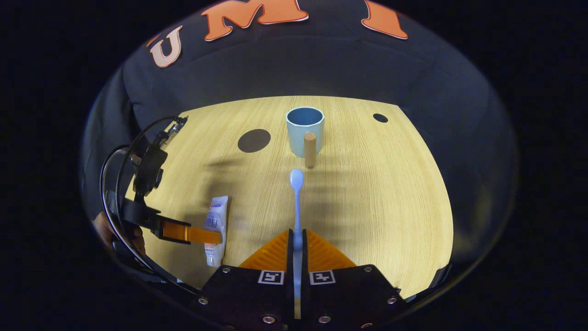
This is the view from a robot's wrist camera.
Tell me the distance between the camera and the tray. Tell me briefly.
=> This photo doesn't show any tray.
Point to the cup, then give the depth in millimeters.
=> (304, 130), 267mm
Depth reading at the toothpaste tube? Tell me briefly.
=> About 224mm from the camera.
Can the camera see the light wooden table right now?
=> Yes
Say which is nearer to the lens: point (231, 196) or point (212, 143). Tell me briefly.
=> That would be point (231, 196).
